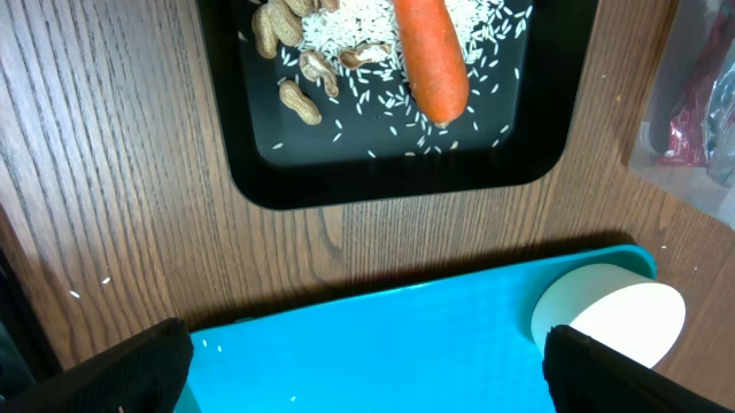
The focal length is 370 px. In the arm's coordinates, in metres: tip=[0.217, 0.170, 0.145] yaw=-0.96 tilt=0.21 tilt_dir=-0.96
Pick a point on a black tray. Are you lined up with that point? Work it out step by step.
Black tray: pixel (317, 172)
Going straight down, the gripper lands at: (316, 156)
Offset right in the picture ≈ 0.000 m
Offset up in the picture ≈ -0.009 m
Picture right, in the arm's axes = (cos(yaw), sin(yaw)) = (cos(-0.96), sin(-0.96)) = (0.574, -0.819)
Picture up, in the arm's axes = (-sin(yaw), cos(yaw)) = (0.819, 0.574)
Move = offset right × picture right + offset up × picture up = 0.000 × (0.574, -0.819) + (-0.009) × (0.819, 0.574) = (-0.007, -0.005) m
Target = tip + move = (0.217, 0.170) + (-0.007, -0.005) = (0.210, 0.165) m
Distance to move = √((-0.007)² + (-0.005)²) = 0.009 m
Lined up (within 0.02 m)? 0.009 < 0.02, so yes
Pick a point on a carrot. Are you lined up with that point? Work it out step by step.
Carrot: pixel (432, 51)
Going straight down, the gripper lands at: (316, 156)
Offset right in the picture ≈ 0.059 m
Offset up in the picture ≈ 0.061 m
Picture right, in the arm's axes = (cos(yaw), sin(yaw)) = (cos(-0.96), sin(-0.96)) = (0.574, -0.819)
Picture up, in the arm's axes = (-sin(yaw), cos(yaw)) = (0.819, 0.574)
Move = offset right × picture right + offset up × picture up = 0.059 × (0.574, -0.819) + 0.061 × (0.819, 0.574) = (0.084, -0.013) m
Target = tip + move = (0.217, 0.170) + (0.084, -0.013) = (0.301, 0.157) m
Distance to move = √(0.084² + (-0.013)²) = 0.085 m
Lined up (within 0.02 m)? 0.085 ≥ 0.02, so no
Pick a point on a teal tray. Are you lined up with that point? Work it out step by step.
Teal tray: pixel (422, 348)
Going straight down, the gripper lands at: (316, 156)
Offset right in the picture ≈ 0.082 m
Offset up in the picture ≈ -0.178 m
Picture right, in the arm's axes = (cos(yaw), sin(yaw)) = (cos(-0.96), sin(-0.96)) = (0.574, -0.819)
Picture up, in the arm's axes = (-sin(yaw), cos(yaw)) = (0.819, 0.574)
Move = offset right × picture right + offset up × picture up = 0.082 × (0.574, -0.819) + (-0.178) × (0.819, 0.574) = (-0.099, -0.169) m
Target = tip + move = (0.217, 0.170) + (-0.099, -0.169) = (0.118, 0.001) m
Distance to move = √((-0.099)² + (-0.169)²) = 0.196 m
Lined up (within 0.02 m)? 0.196 ≥ 0.02, so no
